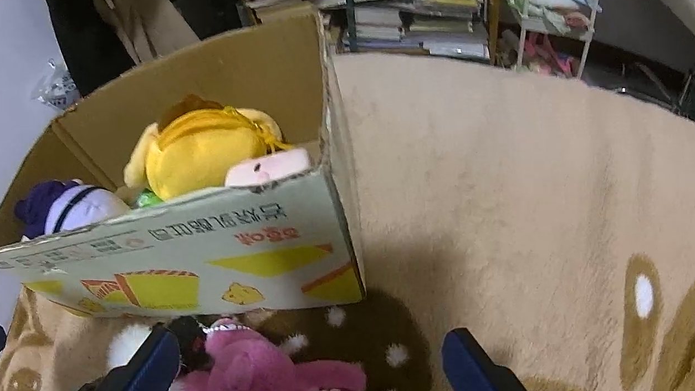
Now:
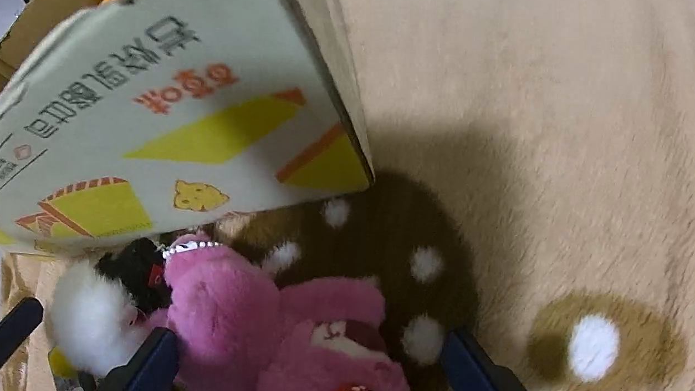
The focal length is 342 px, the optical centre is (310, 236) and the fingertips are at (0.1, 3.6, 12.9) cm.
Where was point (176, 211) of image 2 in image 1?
[221, 301]
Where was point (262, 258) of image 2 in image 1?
[280, 343]
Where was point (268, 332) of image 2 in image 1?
[289, 389]
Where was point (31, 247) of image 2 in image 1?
[75, 301]
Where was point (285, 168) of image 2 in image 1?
[309, 284]
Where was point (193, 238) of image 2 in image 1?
[232, 322]
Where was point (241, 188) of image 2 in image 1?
[276, 293]
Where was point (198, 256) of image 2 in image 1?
[238, 335]
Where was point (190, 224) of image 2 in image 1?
[225, 312]
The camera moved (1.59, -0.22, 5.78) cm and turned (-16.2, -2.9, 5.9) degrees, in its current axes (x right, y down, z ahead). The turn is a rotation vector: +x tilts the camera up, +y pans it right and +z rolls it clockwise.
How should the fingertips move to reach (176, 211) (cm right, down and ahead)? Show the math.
In image 1: (221, 301)
Lens distortion: small
Without the rotation = (221, 301) rotated by (16.2, 2.9, -5.9) degrees = (243, 211)
Parallax in x = 243 − 176 = 67 px
Pixels from centre = 243 − 310 = -67 px
Depth = (focal length × move right − pixels from centre × move ahead) ÷ parallax = (342 × 1.59 − (-67) × 5.78) ÷ 67 = (543.78 − (-387.26)) ÷ 67 = 931.04 ÷ 67 = 13.9 cm
Right of the camera ≈ -5.8 cm
Down from the camera ≈ -1.1 cm
Offset = (right, down, depth) − fingertips = (-5.8, -1.1, 13.9) − (0.1, 3.6, 12.9) = (-5.9, -4.7, 1.0) cm
Is that point where the fingertips would close? no
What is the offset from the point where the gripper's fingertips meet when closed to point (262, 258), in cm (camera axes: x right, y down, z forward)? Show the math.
In image 1: (280, 343)
Lens distortion: small
Without the rotation = (280, 343) rotated by (16.2, 2.9, -5.9) degrees = (304, 244)
Parallax in x = 304 − 262 = 42 px
Pixels from centre = 304 − 310 = -6 px
Depth = (focal length × move right − pixels from centre × move ahead) ÷ parallax = (342 × 1.59 − (-6) × 5.78) ÷ 42 = (543.78 − (-34.68)) ÷ 42 = 578.46 ÷ 42 = 13.8 cm
Right of the camera = (x − centre x) × depth ÷ focal length = (262 − 310) × 13.8 ÷ 342 = -1.9 cm
Down from the camera = (y − centre y) × depth ÷ focal length = (258 − 236) × 13.8 ÷ 342 = 0.9 cm
Offset = (right, down, depth) − fingertips = (-1.9, 0.9, 13.8) − (0.1, 3.6, 12.9) = (-2.0, -2.7, 0.9) cm
Is that point where the fingertips would close? no
